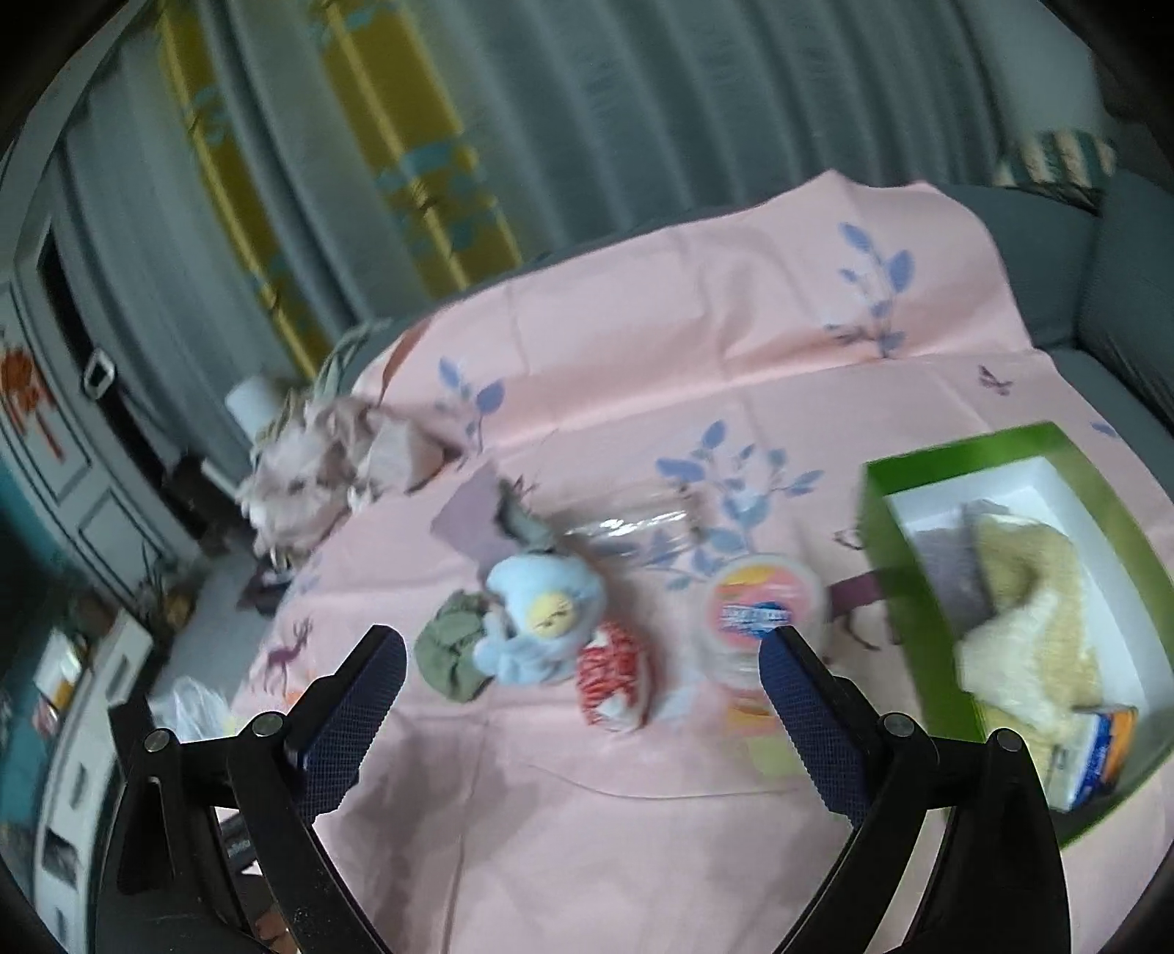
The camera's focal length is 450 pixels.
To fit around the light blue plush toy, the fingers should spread 6.6 cm.
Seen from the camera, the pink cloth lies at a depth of 23.9 cm.
